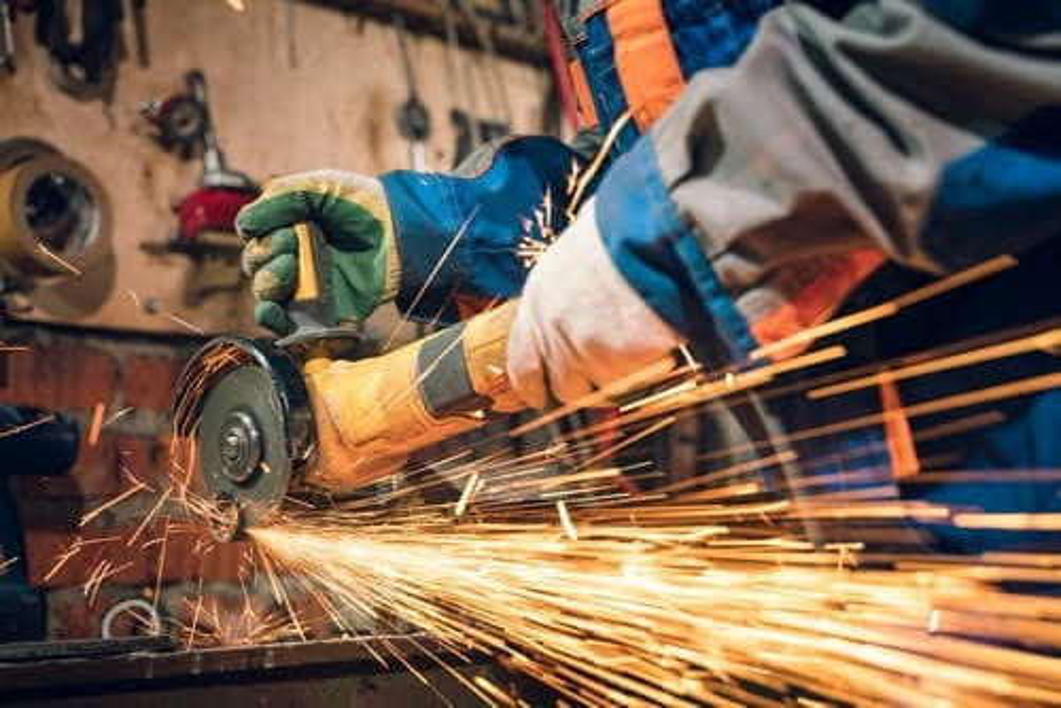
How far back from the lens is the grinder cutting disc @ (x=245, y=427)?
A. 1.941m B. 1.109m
B
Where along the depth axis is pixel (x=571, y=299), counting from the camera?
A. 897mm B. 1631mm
A
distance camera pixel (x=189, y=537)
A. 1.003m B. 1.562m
B
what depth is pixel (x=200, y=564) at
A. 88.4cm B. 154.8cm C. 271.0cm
B
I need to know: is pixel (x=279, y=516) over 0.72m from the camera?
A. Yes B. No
A
